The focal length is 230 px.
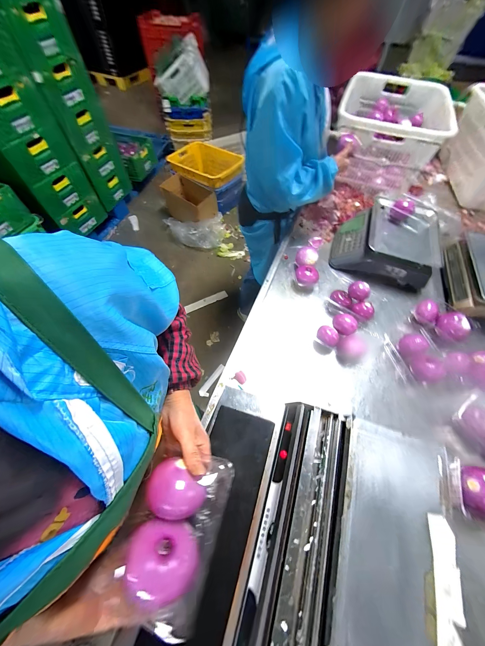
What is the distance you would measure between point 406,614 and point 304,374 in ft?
1.512

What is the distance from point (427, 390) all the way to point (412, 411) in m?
0.092

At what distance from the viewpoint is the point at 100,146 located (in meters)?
1.535

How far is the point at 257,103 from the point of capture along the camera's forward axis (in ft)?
2.121

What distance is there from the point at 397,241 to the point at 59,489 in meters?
1.107

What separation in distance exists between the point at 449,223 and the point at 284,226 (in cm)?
69.2

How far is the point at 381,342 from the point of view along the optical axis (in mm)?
713

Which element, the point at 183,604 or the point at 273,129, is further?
the point at 273,129

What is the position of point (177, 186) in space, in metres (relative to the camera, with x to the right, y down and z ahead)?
(-0.506, -1.065, 1.785)

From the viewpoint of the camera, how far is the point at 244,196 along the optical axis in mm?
1811

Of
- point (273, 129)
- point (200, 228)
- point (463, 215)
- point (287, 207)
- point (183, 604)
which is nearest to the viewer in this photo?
point (183, 604)

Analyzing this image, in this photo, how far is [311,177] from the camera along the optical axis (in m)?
0.774

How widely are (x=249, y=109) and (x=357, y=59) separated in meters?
0.710

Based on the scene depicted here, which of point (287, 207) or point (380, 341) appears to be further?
point (287, 207)

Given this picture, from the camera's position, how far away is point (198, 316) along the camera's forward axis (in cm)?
158.7

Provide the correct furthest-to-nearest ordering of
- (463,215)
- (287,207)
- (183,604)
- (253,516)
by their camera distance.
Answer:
(463,215)
(287,207)
(253,516)
(183,604)

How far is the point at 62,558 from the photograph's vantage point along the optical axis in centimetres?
20.0

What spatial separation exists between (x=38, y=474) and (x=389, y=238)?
3.637 ft

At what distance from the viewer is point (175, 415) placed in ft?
1.174

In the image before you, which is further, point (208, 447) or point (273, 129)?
point (273, 129)

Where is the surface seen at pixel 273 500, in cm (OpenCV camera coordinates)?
(5.6, 32.5, 42.0)

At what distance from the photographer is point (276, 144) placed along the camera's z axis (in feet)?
2.245

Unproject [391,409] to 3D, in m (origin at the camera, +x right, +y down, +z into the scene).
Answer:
(0.404, 0.236, 0.624)
